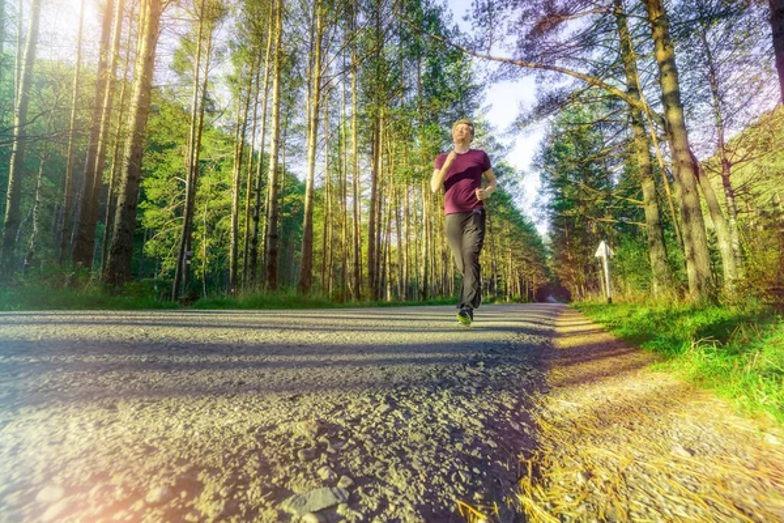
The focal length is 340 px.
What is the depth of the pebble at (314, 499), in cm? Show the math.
Endpoints: (283, 510), (345, 490)
True size: about 13.6 cm
Apparent size = sqrt((345 - 283)^2 + (510 - 490)^2) = 65 px
Distance from the camera = focal length * true size / apparent size = 340 * 13.6 / 65 = 71.1 cm
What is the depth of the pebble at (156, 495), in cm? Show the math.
Endpoints: (145, 500), (169, 488)
True size: about 5.4 cm
Apparent size = sqrt((169 - 145)^2 + (500 - 488)^2) = 27 px
Distance from the camera = focal length * true size / apparent size = 340 * 5.4 / 27 = 68.0 cm
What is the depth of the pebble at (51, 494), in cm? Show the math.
Endpoints: (36, 495), (63, 495)
True size: about 5.3 cm
Apparent size = 63 - 36 = 27 px
Distance from the camera = focal length * true size / apparent size = 340 * 5.3 / 27 = 66.7 cm
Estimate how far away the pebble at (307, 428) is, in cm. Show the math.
Endpoints: (294, 428), (323, 428)
True size: about 8.9 cm
Apparent size = 323 - 294 = 29 px
Distance from the camera = focal length * true size / apparent size = 340 * 8.9 / 29 = 104.3 cm
